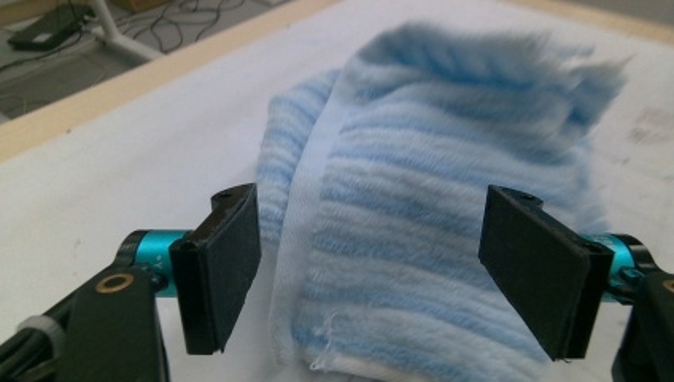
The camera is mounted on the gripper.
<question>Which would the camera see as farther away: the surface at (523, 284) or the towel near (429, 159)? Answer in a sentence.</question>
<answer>Given the surface at (523, 284) and the towel near (429, 159), the farther one from the lens is the towel near (429, 159).</answer>
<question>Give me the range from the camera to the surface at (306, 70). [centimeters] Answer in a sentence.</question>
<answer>The estimated depth of the surface at (306, 70) from the camera is 27.6 cm.</answer>
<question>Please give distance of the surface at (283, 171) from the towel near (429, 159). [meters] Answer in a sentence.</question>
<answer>A straight line from the surface at (283, 171) to the towel near (429, 159) would be 0.058 m long.</answer>
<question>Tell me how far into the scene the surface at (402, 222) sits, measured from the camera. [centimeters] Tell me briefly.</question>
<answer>The surface at (402, 222) is at a depth of 13.0 cm.</answer>
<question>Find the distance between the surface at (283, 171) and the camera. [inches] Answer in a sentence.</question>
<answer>The z-distance from the camera to the surface at (283, 171) is 5.5 in.</answer>
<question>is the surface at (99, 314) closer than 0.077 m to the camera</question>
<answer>Yes</answer>
